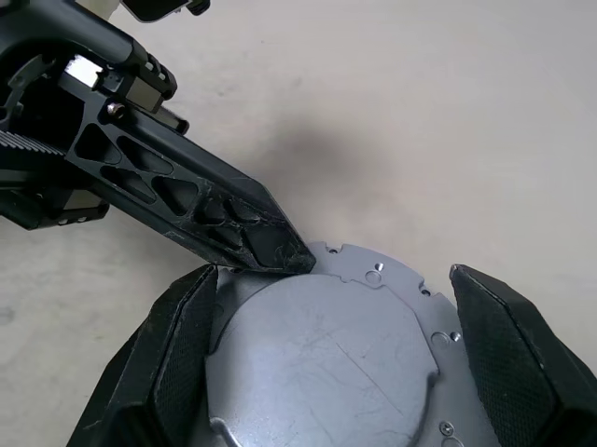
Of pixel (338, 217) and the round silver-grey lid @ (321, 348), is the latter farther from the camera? No.
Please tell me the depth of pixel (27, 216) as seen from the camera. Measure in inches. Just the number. 3.8
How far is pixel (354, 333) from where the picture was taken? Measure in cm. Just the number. 9.1
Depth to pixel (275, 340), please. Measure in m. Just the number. 0.090
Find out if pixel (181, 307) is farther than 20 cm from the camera No.
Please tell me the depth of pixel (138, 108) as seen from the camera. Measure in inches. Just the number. 4.0
